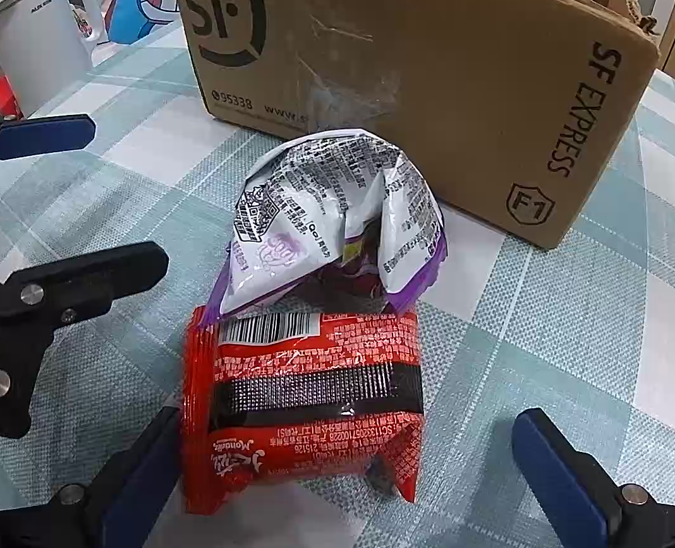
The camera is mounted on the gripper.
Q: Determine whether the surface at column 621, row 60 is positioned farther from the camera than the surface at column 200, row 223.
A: Nope.
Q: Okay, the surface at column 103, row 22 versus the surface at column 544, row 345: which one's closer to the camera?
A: The surface at column 544, row 345.
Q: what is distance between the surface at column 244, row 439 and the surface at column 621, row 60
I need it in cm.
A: 15 centimetres.
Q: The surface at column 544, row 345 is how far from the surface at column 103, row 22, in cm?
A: 85 centimetres.
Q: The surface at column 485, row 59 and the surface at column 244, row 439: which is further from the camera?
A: The surface at column 485, row 59.
